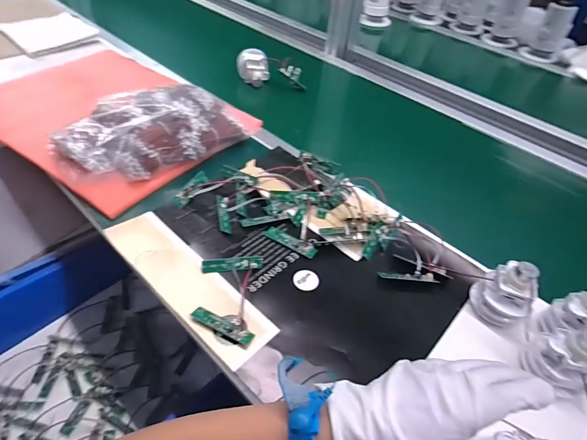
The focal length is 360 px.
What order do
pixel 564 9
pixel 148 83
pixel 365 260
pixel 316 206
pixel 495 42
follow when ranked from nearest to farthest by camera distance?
pixel 365 260 < pixel 316 206 < pixel 148 83 < pixel 564 9 < pixel 495 42

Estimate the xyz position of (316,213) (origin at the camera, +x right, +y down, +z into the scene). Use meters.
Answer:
(0.038, -0.009, 0.605)

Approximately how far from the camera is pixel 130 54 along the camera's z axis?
1.021 m

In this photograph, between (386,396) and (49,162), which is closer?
(386,396)

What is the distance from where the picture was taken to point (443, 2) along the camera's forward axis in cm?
144.6

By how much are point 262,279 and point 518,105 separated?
1.304 metres

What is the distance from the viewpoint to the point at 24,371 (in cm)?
69.4

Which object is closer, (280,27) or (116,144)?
(116,144)

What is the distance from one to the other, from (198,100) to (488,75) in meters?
1.210

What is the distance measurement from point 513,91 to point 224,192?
48.89 inches

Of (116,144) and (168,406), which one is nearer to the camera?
(116,144)

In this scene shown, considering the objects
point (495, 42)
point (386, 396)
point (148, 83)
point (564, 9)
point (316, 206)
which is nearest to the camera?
point (386, 396)

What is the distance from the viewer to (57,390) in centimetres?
67.9

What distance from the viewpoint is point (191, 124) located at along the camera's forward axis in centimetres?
63.9

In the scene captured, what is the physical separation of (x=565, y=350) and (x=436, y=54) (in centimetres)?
143.4

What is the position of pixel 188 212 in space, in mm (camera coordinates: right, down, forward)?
(-169, -11, 579)

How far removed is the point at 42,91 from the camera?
0.778m

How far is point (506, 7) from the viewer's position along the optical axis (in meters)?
1.299

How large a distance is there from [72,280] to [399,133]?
0.795 m

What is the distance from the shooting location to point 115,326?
0.761 m

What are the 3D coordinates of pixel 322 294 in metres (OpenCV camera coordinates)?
(0.040, 0.105, 0.500)

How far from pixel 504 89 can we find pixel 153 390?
4.898ft

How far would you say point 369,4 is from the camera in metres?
1.378
